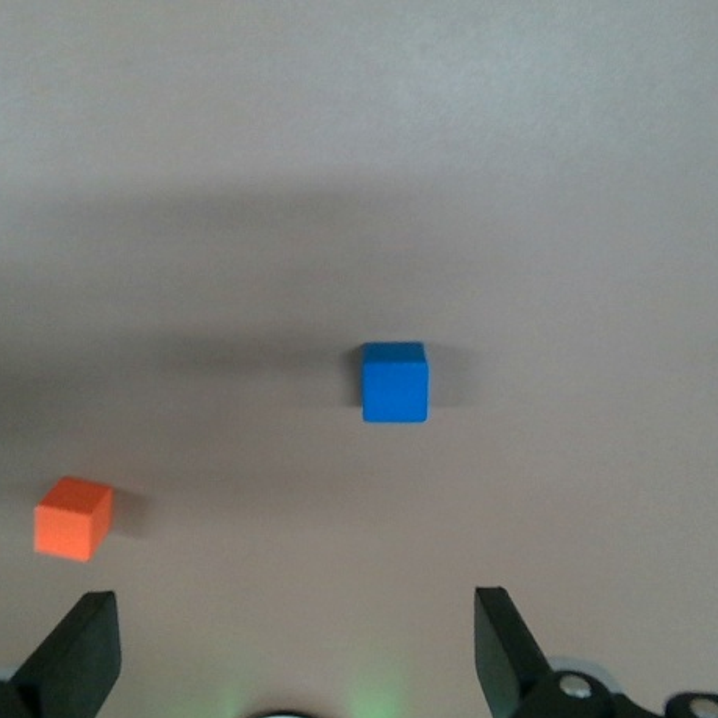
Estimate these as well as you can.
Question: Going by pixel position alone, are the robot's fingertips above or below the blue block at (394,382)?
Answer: below

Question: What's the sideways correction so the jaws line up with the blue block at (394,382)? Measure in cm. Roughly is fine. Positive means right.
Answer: 6

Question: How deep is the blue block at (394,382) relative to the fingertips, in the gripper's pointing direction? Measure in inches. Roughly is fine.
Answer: 12

